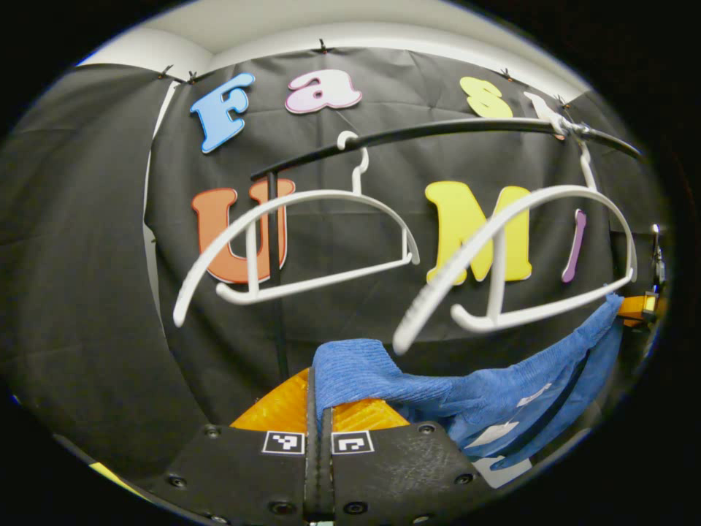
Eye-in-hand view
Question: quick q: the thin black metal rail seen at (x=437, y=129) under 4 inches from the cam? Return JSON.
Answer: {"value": false}

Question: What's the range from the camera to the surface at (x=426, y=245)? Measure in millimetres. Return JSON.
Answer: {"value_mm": 569}

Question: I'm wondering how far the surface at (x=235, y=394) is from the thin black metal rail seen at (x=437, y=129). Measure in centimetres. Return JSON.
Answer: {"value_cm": 94.9}

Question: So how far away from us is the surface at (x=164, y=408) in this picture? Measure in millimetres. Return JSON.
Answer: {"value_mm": 447}

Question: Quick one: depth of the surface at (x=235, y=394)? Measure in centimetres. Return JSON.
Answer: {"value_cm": 63.4}

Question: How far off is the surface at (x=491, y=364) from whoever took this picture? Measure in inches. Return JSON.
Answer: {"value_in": 23.1}

